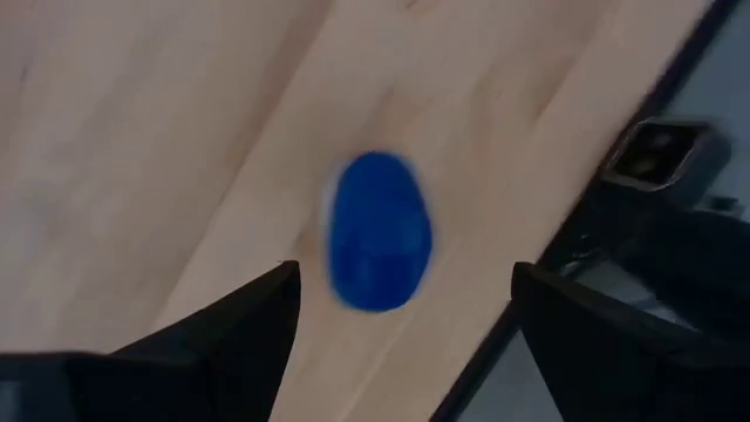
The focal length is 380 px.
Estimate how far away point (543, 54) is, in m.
0.228
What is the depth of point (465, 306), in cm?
26.2
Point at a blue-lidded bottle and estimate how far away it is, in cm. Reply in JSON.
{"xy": [377, 230], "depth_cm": 13.7}
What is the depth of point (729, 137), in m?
0.202
